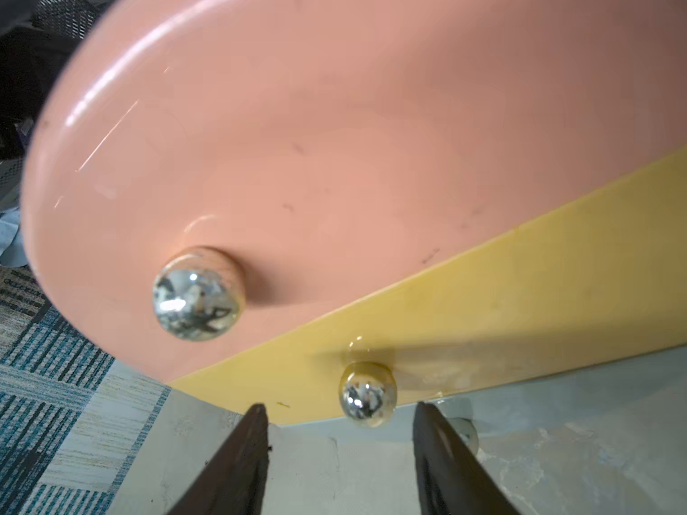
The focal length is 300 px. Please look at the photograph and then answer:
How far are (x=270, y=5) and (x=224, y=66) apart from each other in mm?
11

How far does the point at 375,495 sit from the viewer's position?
0.239 metres

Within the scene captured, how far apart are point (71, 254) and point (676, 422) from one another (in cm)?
26.5

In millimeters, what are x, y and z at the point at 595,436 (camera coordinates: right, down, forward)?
(142, 94, 173)

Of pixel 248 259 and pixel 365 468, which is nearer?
pixel 248 259

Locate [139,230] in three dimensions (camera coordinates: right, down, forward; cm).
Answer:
(-4.8, -0.6, 7.2)

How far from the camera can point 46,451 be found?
0.527 metres

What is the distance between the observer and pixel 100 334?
0.370 feet

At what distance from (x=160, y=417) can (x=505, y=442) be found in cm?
60.1

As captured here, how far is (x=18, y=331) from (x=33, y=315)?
28 mm

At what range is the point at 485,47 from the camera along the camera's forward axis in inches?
1.67

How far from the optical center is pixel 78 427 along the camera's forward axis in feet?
1.819

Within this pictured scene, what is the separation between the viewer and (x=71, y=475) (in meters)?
0.548

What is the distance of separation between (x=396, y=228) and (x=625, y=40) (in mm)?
42

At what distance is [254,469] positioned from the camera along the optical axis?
8.0 cm

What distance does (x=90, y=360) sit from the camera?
0.566 m

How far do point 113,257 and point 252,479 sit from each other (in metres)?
0.066

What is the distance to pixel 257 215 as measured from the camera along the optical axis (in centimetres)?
6.5

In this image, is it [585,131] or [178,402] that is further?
[178,402]

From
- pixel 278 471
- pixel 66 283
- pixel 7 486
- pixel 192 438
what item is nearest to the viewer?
pixel 66 283

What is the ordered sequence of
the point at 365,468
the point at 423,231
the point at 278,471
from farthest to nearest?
1. the point at 278,471
2. the point at 365,468
3. the point at 423,231

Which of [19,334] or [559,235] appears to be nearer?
[559,235]

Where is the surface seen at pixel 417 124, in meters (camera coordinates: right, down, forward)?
(0.012, -0.020, 0.048)
